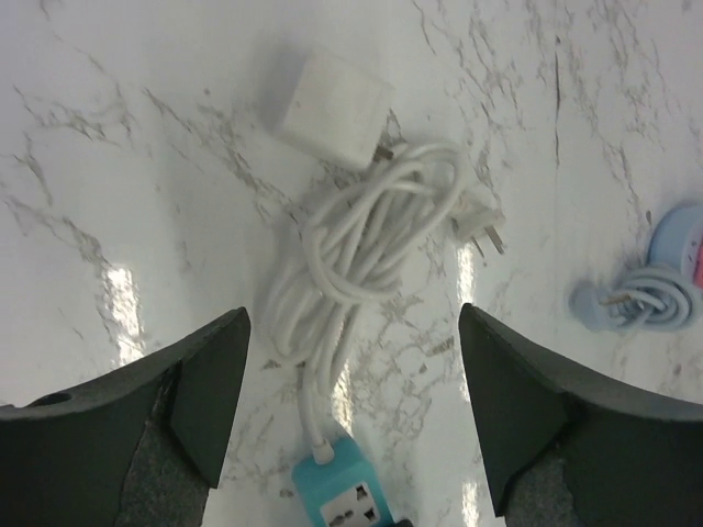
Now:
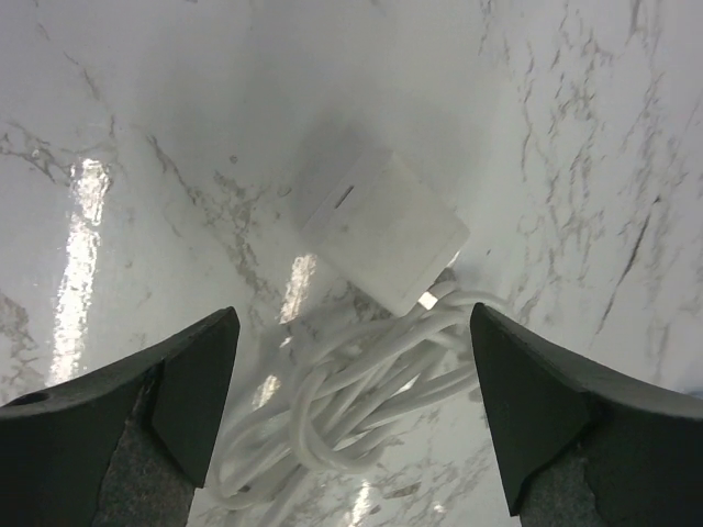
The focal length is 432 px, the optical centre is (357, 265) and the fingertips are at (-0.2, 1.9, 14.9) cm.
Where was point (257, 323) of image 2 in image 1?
[265, 215]
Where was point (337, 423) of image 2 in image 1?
[352, 265]
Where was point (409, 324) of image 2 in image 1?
[378, 177]
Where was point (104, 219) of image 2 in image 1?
[131, 158]
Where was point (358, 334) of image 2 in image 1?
[343, 196]
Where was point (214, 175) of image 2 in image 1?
[197, 106]
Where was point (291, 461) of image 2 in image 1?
[326, 303]
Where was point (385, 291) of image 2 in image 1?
[345, 150]
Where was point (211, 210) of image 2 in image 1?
[203, 133]
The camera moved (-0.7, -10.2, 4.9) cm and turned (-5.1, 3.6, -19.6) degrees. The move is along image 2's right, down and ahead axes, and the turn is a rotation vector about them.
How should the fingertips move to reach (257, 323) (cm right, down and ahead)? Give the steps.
Same point in image 1: (265, 215)
Lens distortion: small
Without the rotation = (265, 215) rotated by (5.1, -3.6, 19.6) degrees = (264, 141)
Disparity in y = 141 - 323 = -182 px
Pixels from centre = 141 - 265 = -124 px
Depth = (focal length · move down - pixels from centre · move ahead) / disparity = (432 · (-10.2) - (-124) · 4.9) / (-182) = (-4406.4 - (-607.6)) / (-182) = -3798.8 / (-182) = 20.9 cm
Right of the camera = (x - centre x) · depth / focal length = (257 - 357) · 20.9 / 432 = -4.8 cm
Down from the camera = (y - centre y) · depth / focal length = (323 - 265) · 20.9 / 432 = 2.8 cm
From the fingertips = (right, down, depth) - fingertips = (-4.8, 2.8, 20.9) - (-0.2, 1.9, 14.9) = (-4.6, 0.9, 6.0) cm
Between the fingers? no
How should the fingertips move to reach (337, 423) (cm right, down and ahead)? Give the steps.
Same point in image 1: (352, 265)
Lens distortion: small
Without the rotation = (352, 265) rotated by (5.1, -3.6, 19.6) degrees = (332, 221)
Disparity in y = 221 - 423 = -202 px
Pixels from centre = 221 - 265 = -44 px
Depth = (focal length · move down - pixels from centre · move ahead) / disparity = (432 · (-10.2) - (-44) · 4.9) / (-202) = (-4406.4 - (-215.6)) / (-202) = -4190.8 / (-202) = 20.7 cm
Right of the camera = (x - centre x) · depth / focal length = (337 - 357) · 20.7 / 432 = -1.0 cm
Down from the camera = (y - centre y) · depth / focal length = (423 - 265) · 20.7 / 432 = 7.6 cm
From the fingertips = (right, down, depth) - fingertips = (-1.0, 7.6, 20.7) - (-0.2, 1.9, 14.9) = (-0.8, 5.7, 5.8) cm
Between the fingers? no
